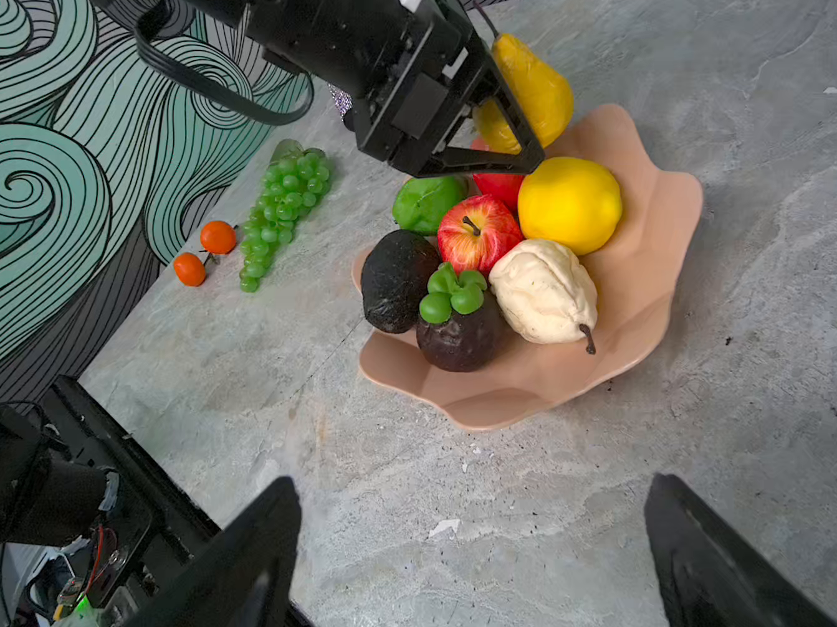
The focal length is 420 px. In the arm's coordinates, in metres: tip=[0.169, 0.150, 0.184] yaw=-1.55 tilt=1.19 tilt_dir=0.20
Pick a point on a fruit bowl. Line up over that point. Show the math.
Fruit bowl: at (535, 377)
Going straight down, the gripper lands at: (606, 570)
Gap right in the image ~ -0.020 m
Gap up in the image ~ 0.093 m
Image right, in the arm's axes = (cos(yaw), sin(yaw)) = (cos(-1.55), sin(-1.55)) = (0.021, -1.000)
Image up, in the arm's axes = (-sin(yaw), cos(yaw)) = (1.000, 0.021)
Move = gap right * image right + gap up * image up = -0.020 * (0.021, -1.000) + 0.093 * (1.000, 0.021) = (0.093, 0.022) m
New position = tip + move = (0.169, 0.150) + (0.093, 0.022) = (0.262, 0.172) m
Distance to move = sqrt(0.093**2 + 0.022**2) = 0.096 m
Lined up to begin with (within 0.02 m)? 0.096 >= 0.02, so no
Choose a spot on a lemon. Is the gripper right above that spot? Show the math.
Lemon: at (568, 203)
Going straight down, the gripper lands at: (606, 570)
Gap right in the image ~ 0.026 m (measured in the arm's xy plane; from this camera angle, the point appears left of the landing spot)
Gap up in the image ~ 0.183 m
Image right, in the arm's axes = (cos(yaw), sin(yaw)) = (cos(-1.55), sin(-1.55)) = (0.021, -1.000)
Image up, in the arm's axes = (-sin(yaw), cos(yaw)) = (1.000, 0.021)
Move = gap right * image right + gap up * image up = 0.026 * (0.021, -1.000) + 0.183 * (1.000, 0.021) = (0.184, -0.022) m
New position = tip + move = (0.169, 0.150) + (0.184, -0.022) = (0.353, 0.128) m
Distance to move = sqrt(0.184**2 + (-0.022)**2) = 0.185 m
Lined up (within 0.02 m)? 0.185 >= 0.02, so no
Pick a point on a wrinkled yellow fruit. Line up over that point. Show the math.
Wrinkled yellow fruit: at (543, 94)
Going straight down, the gripper lands at: (606, 570)
Gap right in the image ~ 0.031 m (measured in the arm's xy plane; from this camera angle, the point appears left of the landing spot)
Gap up in the image ~ 0.193 m
Image right, in the arm's axes = (cos(yaw), sin(yaw)) = (cos(-1.55), sin(-1.55)) = (0.021, -1.000)
Image up, in the arm's axes = (-sin(yaw), cos(yaw)) = (1.000, 0.021)
Move = gap right * image right + gap up * image up = 0.031 * (0.021, -1.000) + 0.193 * (1.000, 0.021) = (0.194, -0.027) m
New position = tip + move = (0.169, 0.150) + (0.194, -0.027) = (0.363, 0.123) m
Distance to move = sqrt(0.194**2 + (-0.027)**2) = 0.196 m
Lined up to begin with (within 0.02 m)? 0.196 >= 0.02, so no
